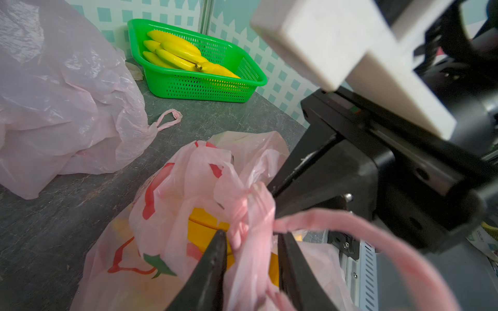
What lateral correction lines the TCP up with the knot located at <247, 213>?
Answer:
0.2 cm left.
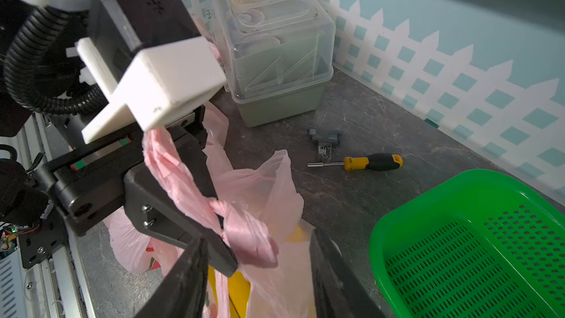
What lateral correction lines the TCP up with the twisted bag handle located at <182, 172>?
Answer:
3.9 cm left.
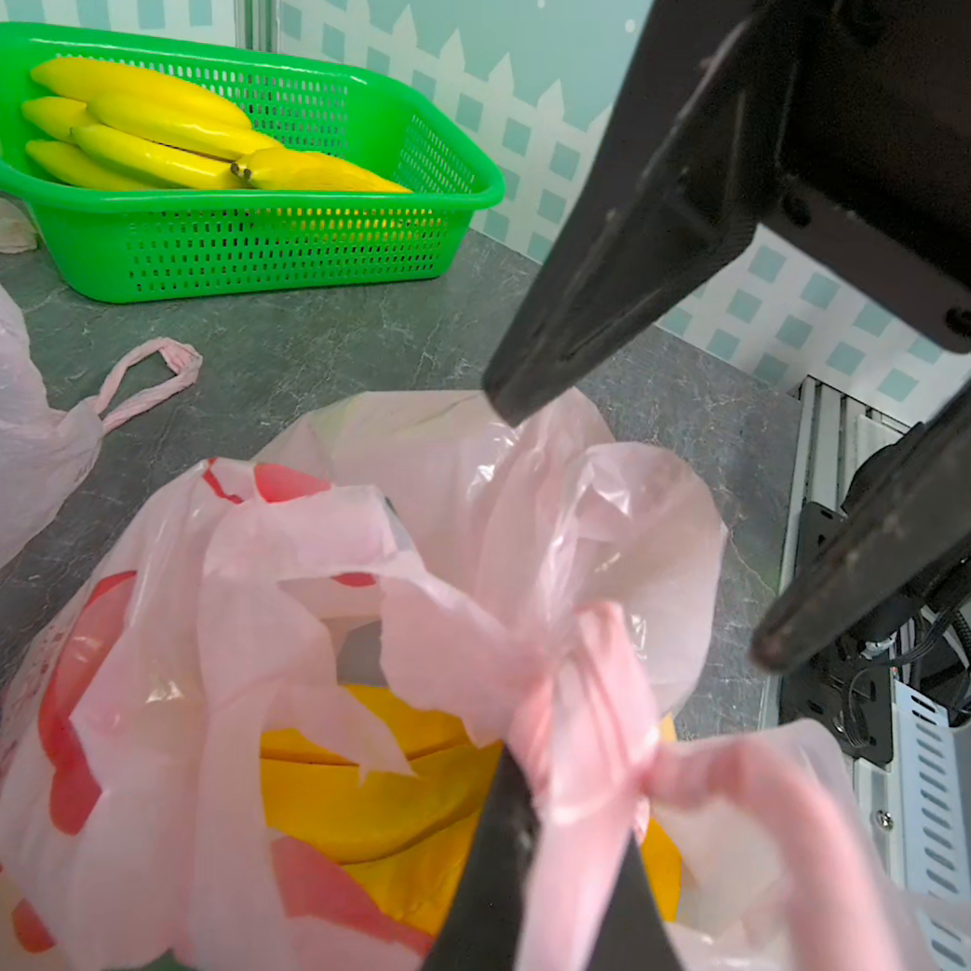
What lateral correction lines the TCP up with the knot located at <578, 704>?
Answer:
0.4 cm right.
